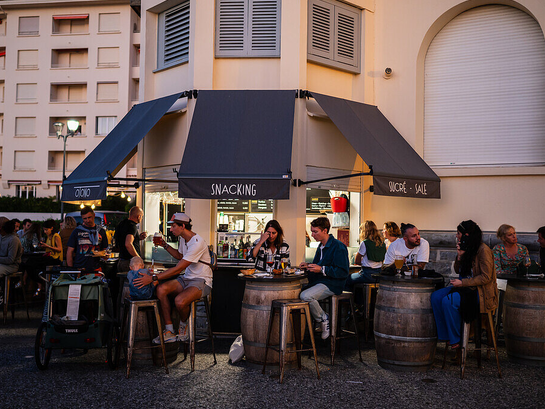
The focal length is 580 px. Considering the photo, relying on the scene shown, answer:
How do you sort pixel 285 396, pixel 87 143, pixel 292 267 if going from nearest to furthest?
pixel 285 396
pixel 292 267
pixel 87 143

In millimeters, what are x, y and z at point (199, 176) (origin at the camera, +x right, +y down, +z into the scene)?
(-999, -379, 7925)

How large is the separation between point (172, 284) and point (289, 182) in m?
2.31

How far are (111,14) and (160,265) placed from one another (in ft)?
113

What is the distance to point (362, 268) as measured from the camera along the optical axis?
8703mm

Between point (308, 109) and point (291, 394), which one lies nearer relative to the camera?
point (291, 394)

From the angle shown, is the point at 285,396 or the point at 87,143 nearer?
the point at 285,396

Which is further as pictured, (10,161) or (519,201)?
(10,161)

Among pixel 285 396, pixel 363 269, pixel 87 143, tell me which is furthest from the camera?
pixel 87 143

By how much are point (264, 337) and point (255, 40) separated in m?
5.17

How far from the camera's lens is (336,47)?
9.86 meters

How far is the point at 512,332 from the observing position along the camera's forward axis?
6776 millimetres

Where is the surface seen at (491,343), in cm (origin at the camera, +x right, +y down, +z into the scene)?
(243, 154, 653)

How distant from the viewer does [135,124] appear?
9.40 m

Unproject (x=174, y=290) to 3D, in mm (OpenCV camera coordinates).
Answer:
(-1093, 958, 6471)

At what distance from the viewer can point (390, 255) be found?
7.83 metres

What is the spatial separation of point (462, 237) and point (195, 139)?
4.10m

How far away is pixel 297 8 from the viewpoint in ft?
30.5

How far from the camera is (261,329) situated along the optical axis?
6.42 m

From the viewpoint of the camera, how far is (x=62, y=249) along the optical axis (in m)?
11.0

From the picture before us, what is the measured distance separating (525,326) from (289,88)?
4.87 metres

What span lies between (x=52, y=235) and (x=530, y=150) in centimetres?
914

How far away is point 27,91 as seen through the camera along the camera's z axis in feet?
131
